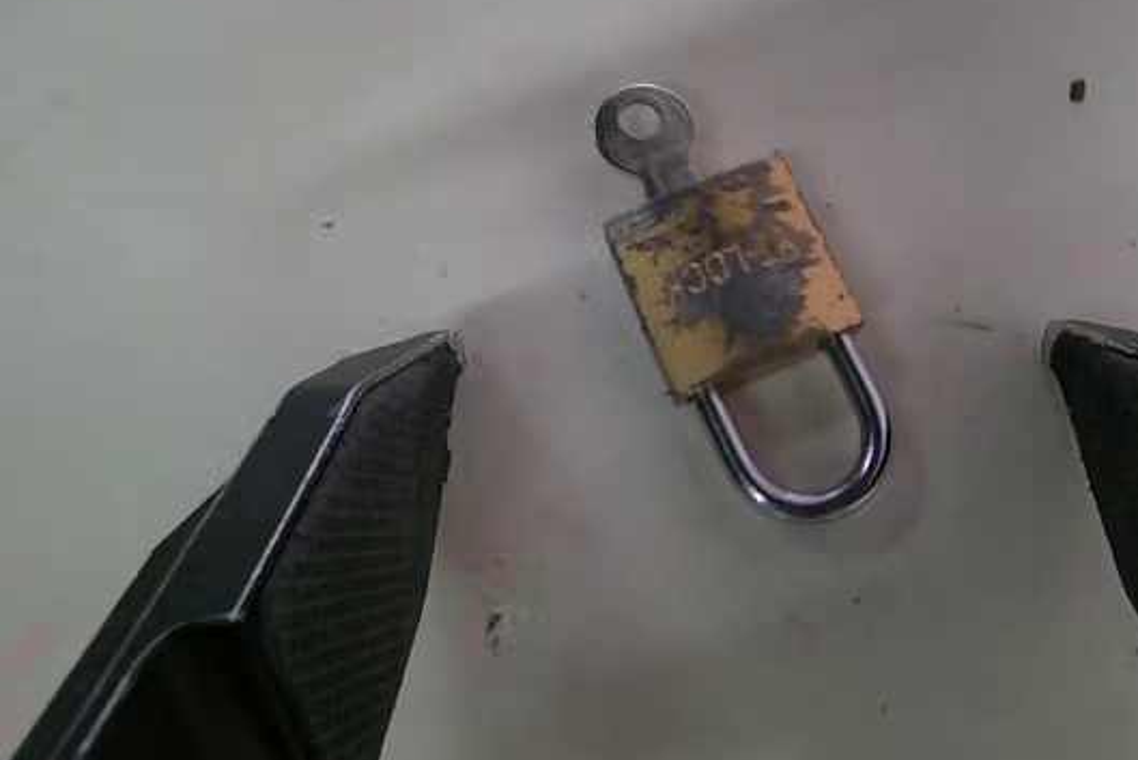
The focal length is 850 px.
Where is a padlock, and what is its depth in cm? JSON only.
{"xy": [734, 280], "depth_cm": 10.0}
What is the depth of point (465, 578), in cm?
9.9
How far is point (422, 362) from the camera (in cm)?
8.9
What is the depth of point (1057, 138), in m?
0.114
